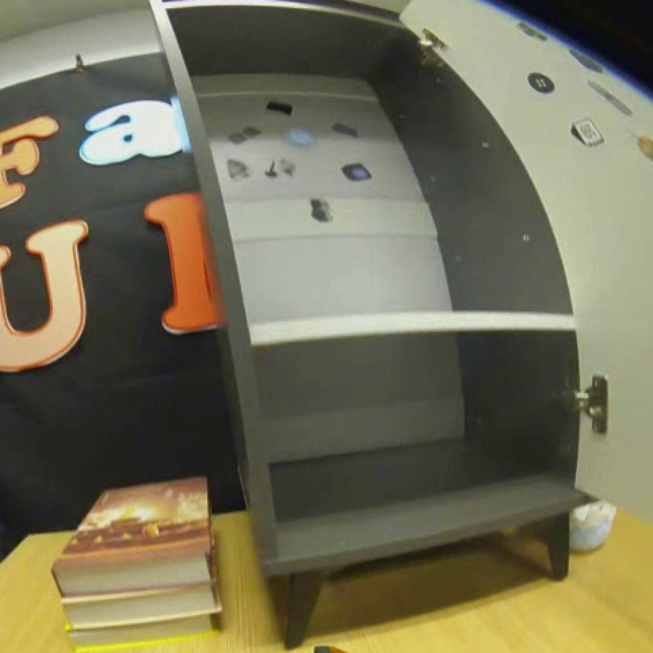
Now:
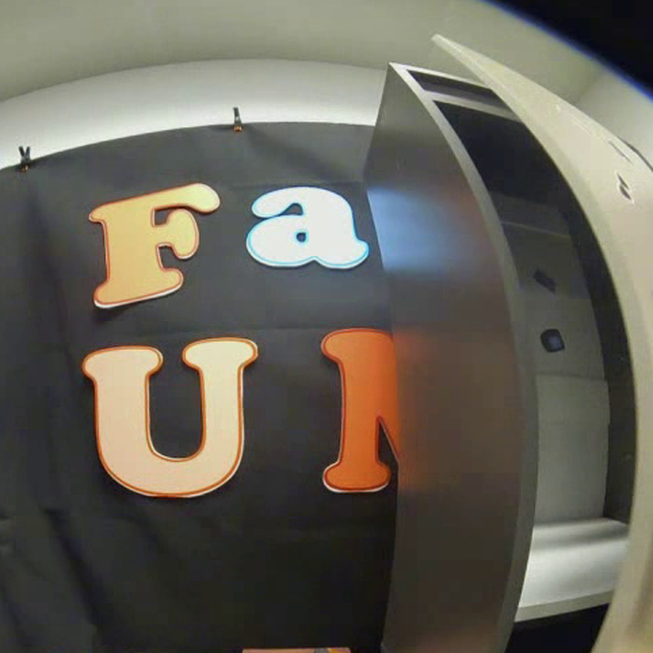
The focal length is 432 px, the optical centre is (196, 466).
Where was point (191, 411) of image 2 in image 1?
[38, 289]
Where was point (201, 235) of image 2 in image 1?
[40, 154]
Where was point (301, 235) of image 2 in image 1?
[128, 137]
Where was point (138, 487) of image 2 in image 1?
[3, 365]
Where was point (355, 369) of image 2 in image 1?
[176, 226]
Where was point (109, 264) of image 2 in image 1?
out of view
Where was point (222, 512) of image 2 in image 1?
[79, 372]
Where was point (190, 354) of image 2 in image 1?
[32, 243]
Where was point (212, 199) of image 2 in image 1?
[51, 126]
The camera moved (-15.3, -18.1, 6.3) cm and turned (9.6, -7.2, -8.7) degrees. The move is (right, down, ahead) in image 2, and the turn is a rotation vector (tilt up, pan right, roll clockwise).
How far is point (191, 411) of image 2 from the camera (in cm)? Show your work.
In image 1: (38, 289)
Lens distortion: too large to triangulate
Depth by eye ≈ 79.4 cm
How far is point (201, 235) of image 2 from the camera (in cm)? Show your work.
In image 1: (40, 154)
Lens distortion: too large to triangulate
Depth by eye ≈ 77.9 cm
